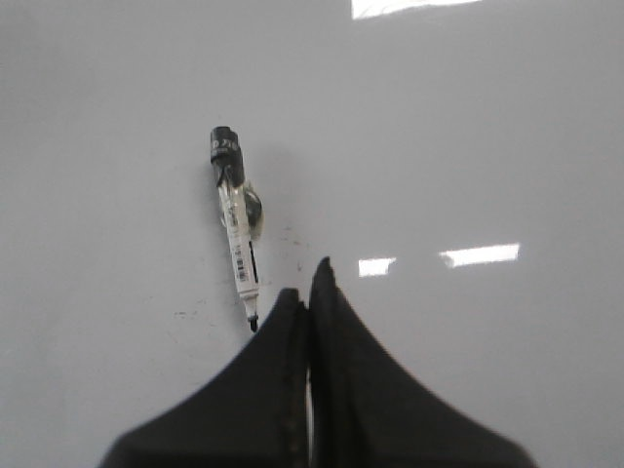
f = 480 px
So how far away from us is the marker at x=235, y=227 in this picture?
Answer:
about 31.9 cm
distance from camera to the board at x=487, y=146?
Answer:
about 35.1 cm
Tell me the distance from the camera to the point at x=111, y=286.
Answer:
about 33.8 cm
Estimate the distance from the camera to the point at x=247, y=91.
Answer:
about 36.2 cm
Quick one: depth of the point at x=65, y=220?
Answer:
about 34.7 cm
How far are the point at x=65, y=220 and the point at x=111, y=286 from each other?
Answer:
about 5.9 cm
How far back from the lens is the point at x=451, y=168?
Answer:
about 34.9 cm
